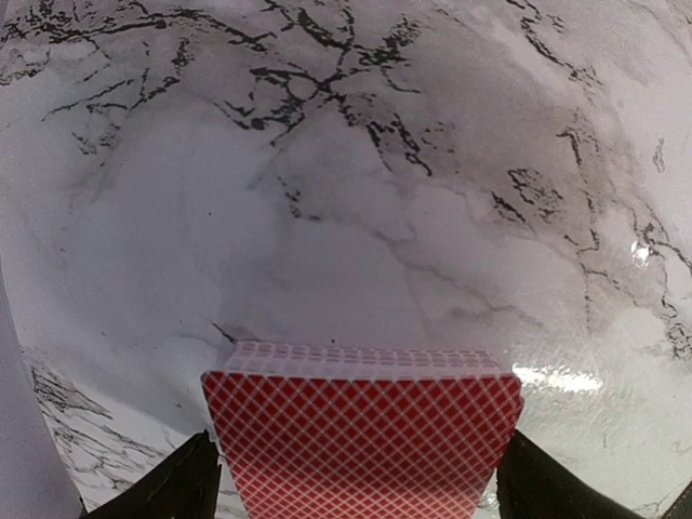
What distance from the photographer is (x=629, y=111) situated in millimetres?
58

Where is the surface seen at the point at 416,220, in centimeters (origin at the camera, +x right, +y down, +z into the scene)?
(1.2, -0.9, 7.0)

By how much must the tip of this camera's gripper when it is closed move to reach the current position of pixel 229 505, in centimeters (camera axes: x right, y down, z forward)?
(-4.8, 3.8, 2.0)

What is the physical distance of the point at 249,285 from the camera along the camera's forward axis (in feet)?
0.25

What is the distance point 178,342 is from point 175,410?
2.7cm

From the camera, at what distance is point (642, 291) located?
7.3 centimetres

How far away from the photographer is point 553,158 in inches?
2.51

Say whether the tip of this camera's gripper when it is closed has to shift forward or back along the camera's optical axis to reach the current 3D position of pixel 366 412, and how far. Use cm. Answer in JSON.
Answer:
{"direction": "back", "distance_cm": 2.7}

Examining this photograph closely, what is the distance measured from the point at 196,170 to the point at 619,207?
92 mm

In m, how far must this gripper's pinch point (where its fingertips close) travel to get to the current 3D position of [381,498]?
0.02

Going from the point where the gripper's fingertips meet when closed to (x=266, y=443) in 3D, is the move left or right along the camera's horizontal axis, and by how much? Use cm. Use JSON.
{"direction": "left", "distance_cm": 2.0}

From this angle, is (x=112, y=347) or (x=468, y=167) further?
(x=112, y=347)

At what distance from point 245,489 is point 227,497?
48 mm

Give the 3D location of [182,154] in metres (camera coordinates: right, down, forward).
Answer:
(-0.035, -0.023, 0.067)

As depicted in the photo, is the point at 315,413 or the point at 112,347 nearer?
the point at 315,413

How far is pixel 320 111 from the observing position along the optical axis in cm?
6.3

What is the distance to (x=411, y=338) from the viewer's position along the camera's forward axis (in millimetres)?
80

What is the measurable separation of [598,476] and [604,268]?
92 mm

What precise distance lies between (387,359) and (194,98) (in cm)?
6.7

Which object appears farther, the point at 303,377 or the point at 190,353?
the point at 190,353

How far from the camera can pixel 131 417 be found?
0.10 meters

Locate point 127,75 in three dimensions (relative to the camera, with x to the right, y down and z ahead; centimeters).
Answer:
(-4.8, -4.1, 6.0)

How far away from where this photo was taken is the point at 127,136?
65 millimetres

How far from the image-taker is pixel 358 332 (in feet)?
0.26
